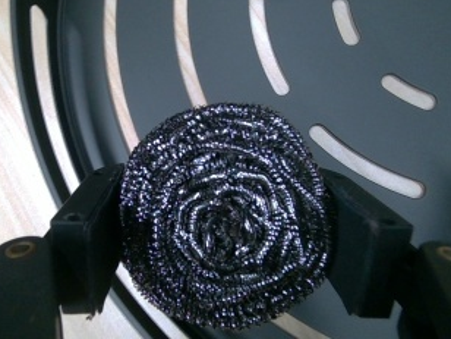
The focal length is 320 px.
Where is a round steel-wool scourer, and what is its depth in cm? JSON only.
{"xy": [224, 213], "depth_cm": 6.3}
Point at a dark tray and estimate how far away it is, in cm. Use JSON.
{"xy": [423, 27], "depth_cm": 14.8}
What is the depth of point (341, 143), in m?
0.150
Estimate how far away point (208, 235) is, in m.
0.063
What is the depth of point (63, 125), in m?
0.172
